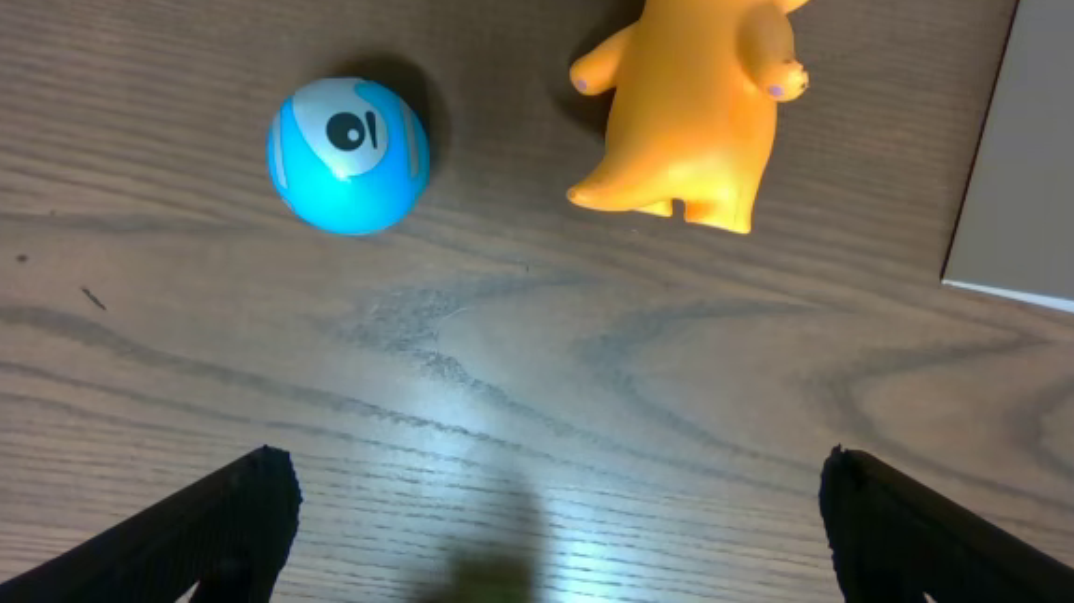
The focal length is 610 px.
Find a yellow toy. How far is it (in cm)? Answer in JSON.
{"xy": [701, 70], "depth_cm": 20.6}
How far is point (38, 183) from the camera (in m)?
0.256
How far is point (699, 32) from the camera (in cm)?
20.8
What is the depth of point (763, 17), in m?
0.201
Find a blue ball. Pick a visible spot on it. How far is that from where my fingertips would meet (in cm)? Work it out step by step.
Where the fingertips would meet: pixel (548, 482), depth: about 9.5 cm
Blue ball: pixel (348, 142), depth: about 20.5 cm
Forward = object depth - fingertip depth = 20.5 - 9.5 = 11.0 cm
Right of the fingertips: about -6.9 cm
Down from the fingertips: about -7.6 cm
Total distance = sqrt(forward^2 + right^2 + down^2) = sqrt(11.0^2 + (-6.9)^2 + (-7.6)^2) = 15.0 cm
